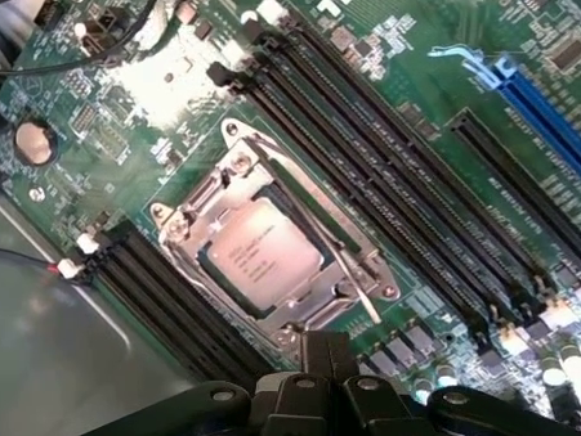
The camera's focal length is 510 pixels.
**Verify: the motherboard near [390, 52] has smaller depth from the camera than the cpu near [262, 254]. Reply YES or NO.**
YES

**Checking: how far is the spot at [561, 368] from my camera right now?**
~20.2 centimeters

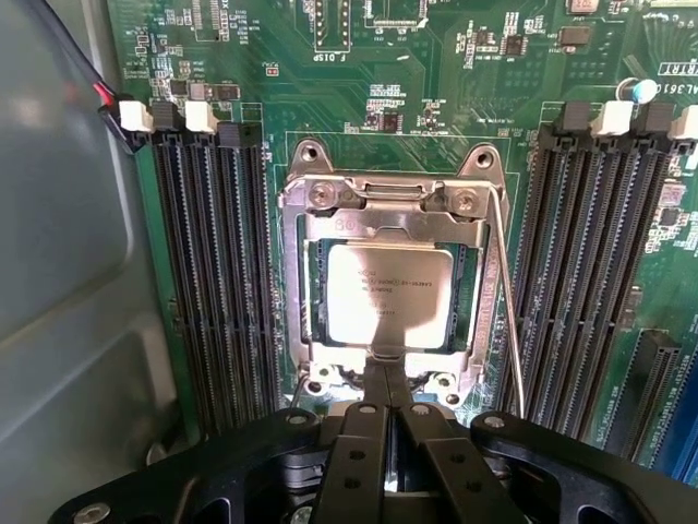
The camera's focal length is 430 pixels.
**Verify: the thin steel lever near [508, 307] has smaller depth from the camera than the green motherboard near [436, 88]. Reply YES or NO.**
NO

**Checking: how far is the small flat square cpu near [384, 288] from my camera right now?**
~15.1 centimeters

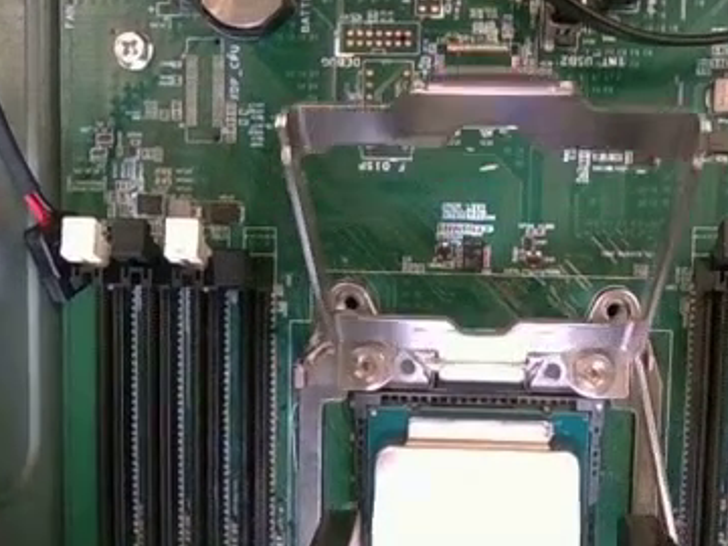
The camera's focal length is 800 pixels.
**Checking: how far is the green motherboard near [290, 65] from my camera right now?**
~17.3 centimeters

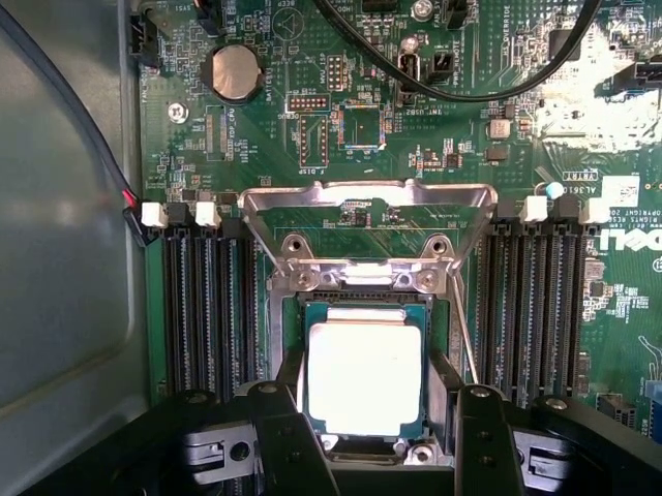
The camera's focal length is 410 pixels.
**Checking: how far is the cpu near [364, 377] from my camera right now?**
~15.1 centimeters

